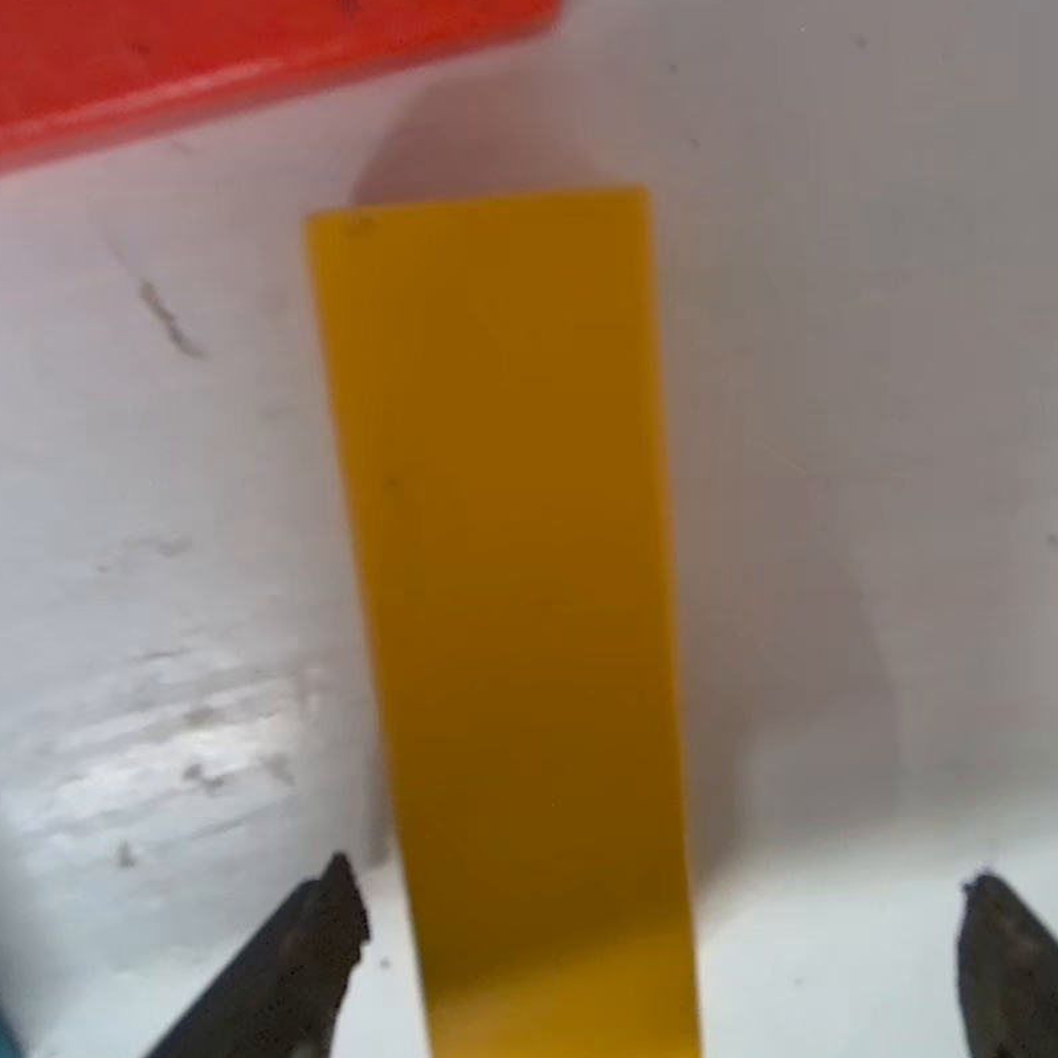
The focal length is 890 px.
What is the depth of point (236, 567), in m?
0.093
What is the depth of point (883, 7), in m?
0.086
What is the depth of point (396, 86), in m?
0.084
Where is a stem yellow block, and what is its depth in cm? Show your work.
Pixel: (465, 581)
Endpoints: (374, 668), (672, 643)
Size in the image = sqrt((672 - 374)^2 + (668 - 643)^2) = 299 px
Real size ≈ 2.6 cm
Distance = focal length * real size / size in the image = 890 * 2.6 / 299 = 7.7 cm
